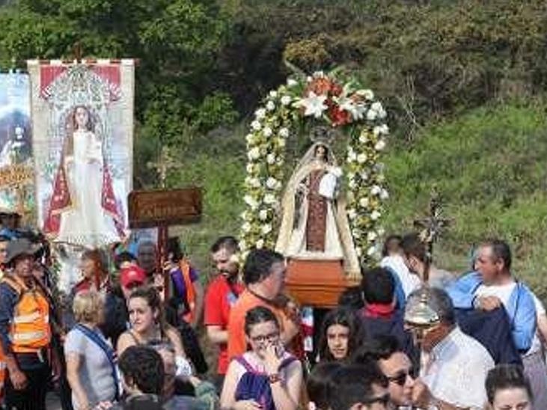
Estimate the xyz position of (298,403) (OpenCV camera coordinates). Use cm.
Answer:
(12, 96, 809)

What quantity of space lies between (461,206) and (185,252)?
204 inches

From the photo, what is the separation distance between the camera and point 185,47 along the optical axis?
144 feet

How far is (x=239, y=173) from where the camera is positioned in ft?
111

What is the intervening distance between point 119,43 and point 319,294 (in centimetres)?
3089

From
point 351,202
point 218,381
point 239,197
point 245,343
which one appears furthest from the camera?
point 239,197

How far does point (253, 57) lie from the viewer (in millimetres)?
44719

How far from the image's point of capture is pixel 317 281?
46.2ft

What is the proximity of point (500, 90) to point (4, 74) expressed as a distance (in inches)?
589

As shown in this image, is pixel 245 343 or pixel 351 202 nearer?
pixel 245 343

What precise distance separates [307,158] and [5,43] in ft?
103

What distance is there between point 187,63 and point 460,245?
22.3 m

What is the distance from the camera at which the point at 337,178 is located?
14281 mm

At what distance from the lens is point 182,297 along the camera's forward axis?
1310cm

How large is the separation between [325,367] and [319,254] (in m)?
6.94

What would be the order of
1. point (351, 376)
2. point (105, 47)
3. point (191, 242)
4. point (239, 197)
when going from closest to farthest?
1. point (351, 376)
2. point (191, 242)
3. point (239, 197)
4. point (105, 47)

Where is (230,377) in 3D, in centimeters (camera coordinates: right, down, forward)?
(-21, 83, 800)

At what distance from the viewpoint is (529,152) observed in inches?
1097

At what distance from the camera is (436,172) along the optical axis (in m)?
28.9

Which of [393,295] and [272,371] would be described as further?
[393,295]

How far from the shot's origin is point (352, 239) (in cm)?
1468

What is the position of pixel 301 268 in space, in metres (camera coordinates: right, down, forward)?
(0.24, 0.54, 14.28)

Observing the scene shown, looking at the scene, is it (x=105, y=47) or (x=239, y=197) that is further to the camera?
(x=105, y=47)
